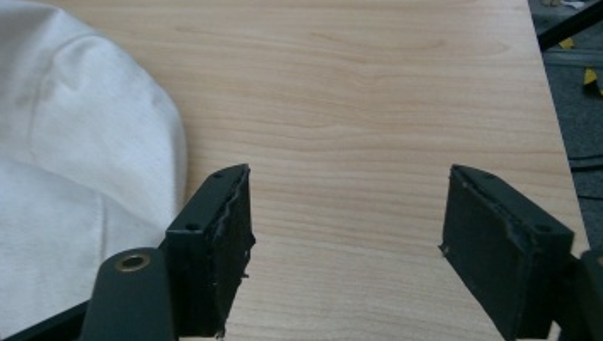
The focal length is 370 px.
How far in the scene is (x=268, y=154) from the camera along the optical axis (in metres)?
0.21

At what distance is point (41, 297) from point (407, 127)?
18.9 centimetres

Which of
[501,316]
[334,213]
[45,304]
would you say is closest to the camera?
[501,316]

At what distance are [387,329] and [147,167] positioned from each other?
13.0 centimetres

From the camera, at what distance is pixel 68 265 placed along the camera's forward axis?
13.7cm

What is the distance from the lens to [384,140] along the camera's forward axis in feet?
0.70

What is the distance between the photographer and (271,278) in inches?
6.66

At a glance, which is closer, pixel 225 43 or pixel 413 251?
pixel 413 251

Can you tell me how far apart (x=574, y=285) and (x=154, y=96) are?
199mm

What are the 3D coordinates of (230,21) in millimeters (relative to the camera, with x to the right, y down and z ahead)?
(-59, -125, 310)

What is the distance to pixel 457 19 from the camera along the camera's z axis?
0.28m

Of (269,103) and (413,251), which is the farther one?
(269,103)

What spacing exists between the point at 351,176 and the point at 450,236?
4.12 inches

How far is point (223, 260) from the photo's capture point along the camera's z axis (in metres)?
0.08

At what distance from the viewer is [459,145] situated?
20.4 cm

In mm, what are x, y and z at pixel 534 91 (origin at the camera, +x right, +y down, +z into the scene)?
(145, -49, 224)

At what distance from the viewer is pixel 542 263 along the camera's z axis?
6.6 centimetres

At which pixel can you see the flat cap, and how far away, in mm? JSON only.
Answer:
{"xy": [50, 174], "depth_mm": 152}
